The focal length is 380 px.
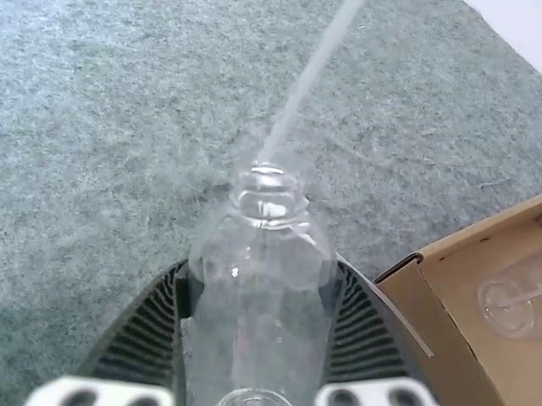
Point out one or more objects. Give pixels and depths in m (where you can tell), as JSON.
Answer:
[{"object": "thin dip tube", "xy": [305, 80], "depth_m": 0.295}, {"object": "box", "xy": [474, 279]}, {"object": "clear open bottle", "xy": [263, 245]}]

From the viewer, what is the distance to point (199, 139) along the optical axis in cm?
25.3

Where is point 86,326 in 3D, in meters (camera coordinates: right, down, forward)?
(-0.096, 0.061, 0.192)

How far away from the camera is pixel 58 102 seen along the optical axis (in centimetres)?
24.5

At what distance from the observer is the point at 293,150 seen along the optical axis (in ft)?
0.863

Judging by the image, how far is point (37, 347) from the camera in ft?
0.599

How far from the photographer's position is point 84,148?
23.4 centimetres

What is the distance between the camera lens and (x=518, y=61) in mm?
357

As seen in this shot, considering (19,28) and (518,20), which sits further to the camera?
(518,20)

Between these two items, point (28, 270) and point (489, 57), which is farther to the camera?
point (489, 57)

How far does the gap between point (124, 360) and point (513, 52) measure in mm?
417

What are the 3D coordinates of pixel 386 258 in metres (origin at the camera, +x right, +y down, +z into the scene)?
(0.068, 0.034, 0.240)

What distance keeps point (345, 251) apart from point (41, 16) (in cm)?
27.3

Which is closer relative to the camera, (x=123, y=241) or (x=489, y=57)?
(x=123, y=241)

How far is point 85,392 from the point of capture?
2.83 inches

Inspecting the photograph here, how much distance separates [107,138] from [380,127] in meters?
0.190

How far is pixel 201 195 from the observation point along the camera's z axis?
0.773 ft

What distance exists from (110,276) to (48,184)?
0.067 m
